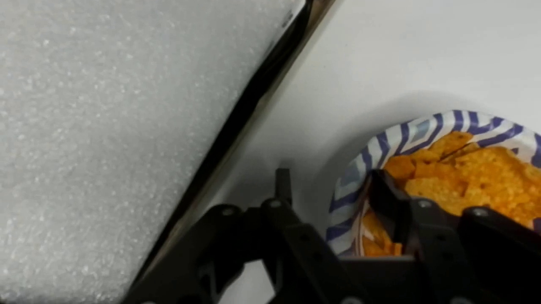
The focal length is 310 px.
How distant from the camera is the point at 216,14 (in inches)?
5.15

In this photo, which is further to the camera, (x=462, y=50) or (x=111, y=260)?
(x=462, y=50)

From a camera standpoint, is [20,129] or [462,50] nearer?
[20,129]

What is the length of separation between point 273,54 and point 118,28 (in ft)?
0.23

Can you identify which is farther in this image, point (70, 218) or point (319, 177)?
point (319, 177)

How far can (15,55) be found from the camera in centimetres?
11.2

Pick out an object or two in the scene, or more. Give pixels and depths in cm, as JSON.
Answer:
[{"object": "bowl", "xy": [347, 190], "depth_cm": 14.9}]

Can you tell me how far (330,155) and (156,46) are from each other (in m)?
0.11

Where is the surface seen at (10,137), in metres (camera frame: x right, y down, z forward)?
(-0.093, -0.006, 0.110)

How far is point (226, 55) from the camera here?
131 mm

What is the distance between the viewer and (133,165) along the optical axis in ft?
0.39

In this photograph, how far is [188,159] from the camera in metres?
0.12

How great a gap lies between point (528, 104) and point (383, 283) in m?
0.19

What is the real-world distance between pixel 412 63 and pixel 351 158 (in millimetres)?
73

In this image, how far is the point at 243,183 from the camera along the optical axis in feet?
0.56

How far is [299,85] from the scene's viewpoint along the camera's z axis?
18.1 cm

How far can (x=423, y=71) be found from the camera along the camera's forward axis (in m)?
0.20

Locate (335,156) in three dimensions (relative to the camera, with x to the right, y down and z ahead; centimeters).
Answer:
(3.7, 0.2, 18.3)
